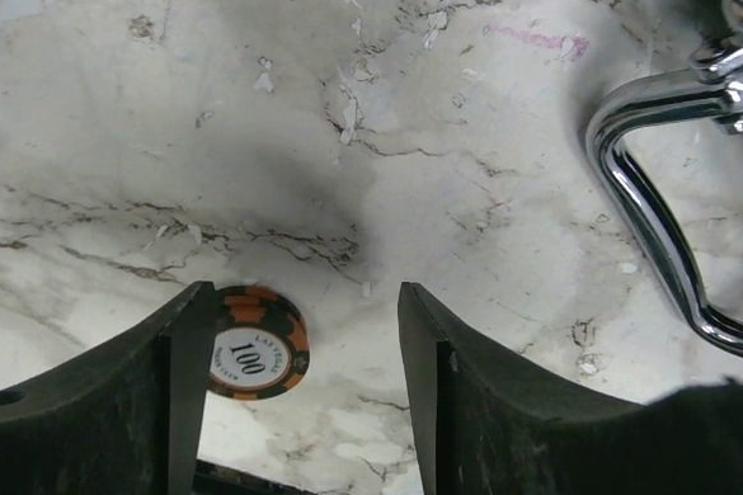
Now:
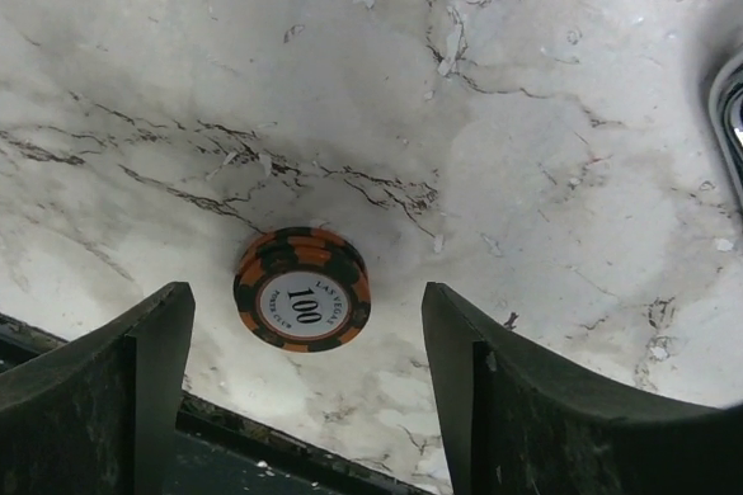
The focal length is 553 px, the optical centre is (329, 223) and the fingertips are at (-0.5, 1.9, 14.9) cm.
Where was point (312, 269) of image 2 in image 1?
[249, 325]
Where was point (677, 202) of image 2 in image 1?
[578, 234]
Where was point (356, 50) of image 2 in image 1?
[263, 128]
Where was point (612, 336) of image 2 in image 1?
[543, 358]
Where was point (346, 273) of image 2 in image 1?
[281, 326]
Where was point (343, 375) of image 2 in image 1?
[297, 415]
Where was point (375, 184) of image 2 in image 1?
[299, 243]
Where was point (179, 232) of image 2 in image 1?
[124, 300]
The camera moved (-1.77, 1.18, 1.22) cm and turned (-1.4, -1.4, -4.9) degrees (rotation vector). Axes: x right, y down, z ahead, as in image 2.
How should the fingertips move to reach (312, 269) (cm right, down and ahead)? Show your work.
In image 1: (249, 325)
Lens distortion: small
Corrected for the turn = (249, 325) rotated by (1.4, 1.4, 4.9) degrees = (255, 304)
Shift in x = 255 - 312 = -57 px
Pixels from centre = 255 - 329 = -74 px
Depth = (focal length · move right - pixels from centre · move ahead) / shift = (553 · (-1.77) - (-74) · 1.22) / (-57) = (-978.81 - (-90.28)) / (-57) = -888.53 / (-57) = 15.6 cm
Right of the camera = (x - centre x) · depth / focal length = (312 - 329) · 15.6 / 553 = -0.5 cm
Down from the camera = (y - centre y) · depth / focal length = (269 - 223) · 15.6 / 553 = 1.3 cm
Offset = (right, down, depth) - fingertips = (-0.5, 1.3, 15.6) - (-0.5, 1.9, 14.9) = (0.0, -0.6, 0.7) cm
Is that point where the fingertips would close? maybe
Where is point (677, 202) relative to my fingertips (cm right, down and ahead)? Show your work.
In image 1: (578, 234)
Lens distortion: small
Corrected for the turn = (578, 234) rotated by (1.4, 1.4, 4.9) degrees = (593, 243)
Shift in x = 593 - 677 = -84 px
Pixels from centre = 593 - 329 = 264 px
Depth = (focal length · move right - pixels from centre · move ahead) / shift = (553 · (-1.77) - 264 · 1.22) / (-84) = (-978.81 - 322.08) / (-84) = -1300.89 / (-84) = 15.5 cm
Right of the camera = (x - centre x) · depth / focal length = (677 - 329) · 15.5 / 553 = 9.8 cm
Down from the camera = (y - centre y) · depth / focal length = (202 - 223) · 15.5 / 553 = -0.6 cm
Offset = (right, down, depth) - fingertips = (9.8, -0.6, 15.5) - (-0.5, 1.9, 14.9) = (10.3, -2.5, 0.6) cm
Is that point where the fingertips would close? no
